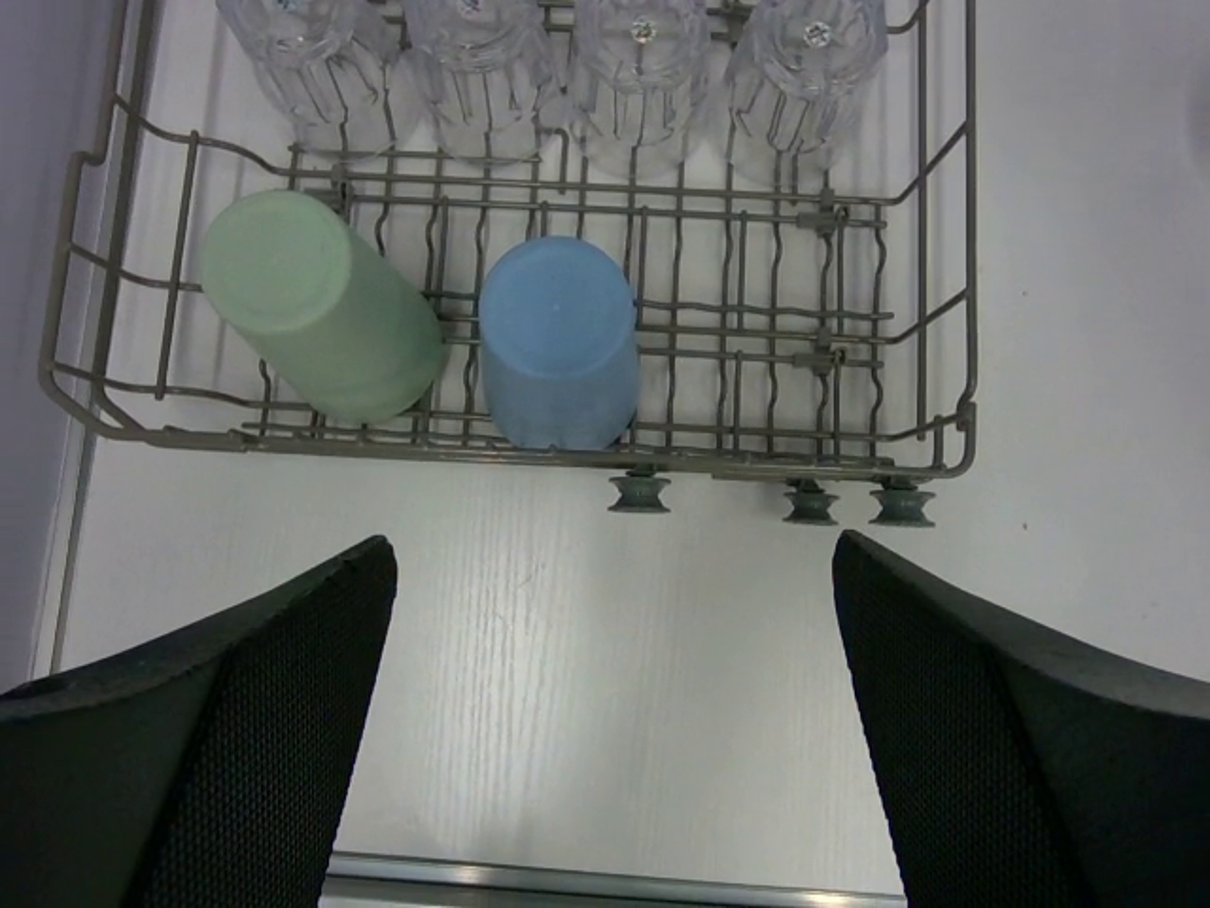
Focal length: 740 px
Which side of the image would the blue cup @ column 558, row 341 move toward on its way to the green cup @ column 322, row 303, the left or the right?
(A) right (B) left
(B)
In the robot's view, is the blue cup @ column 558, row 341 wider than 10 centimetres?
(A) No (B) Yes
(A)
